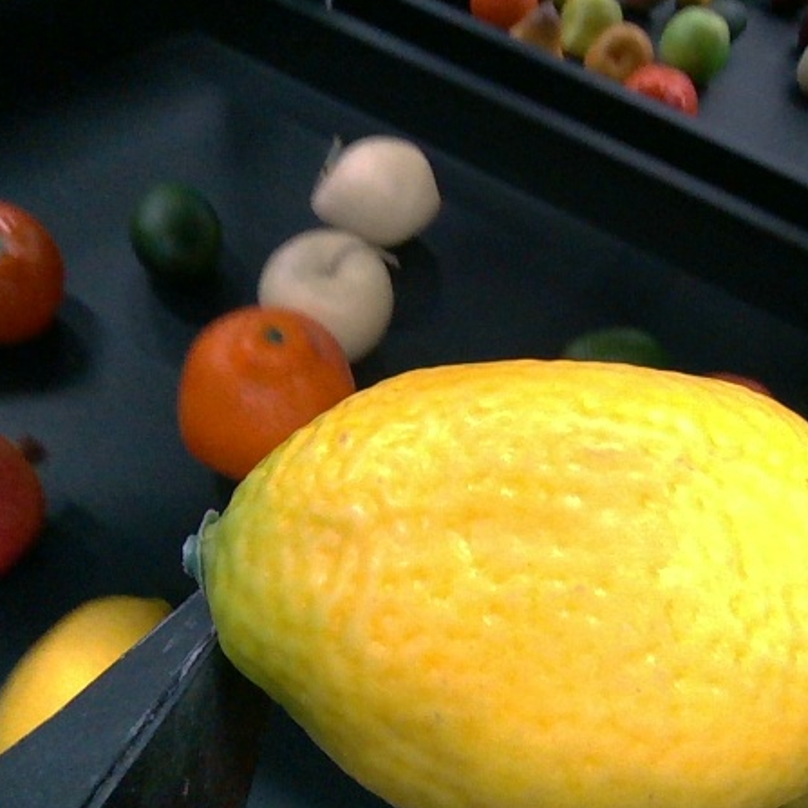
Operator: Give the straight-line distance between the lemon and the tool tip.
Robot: about 0.036 m
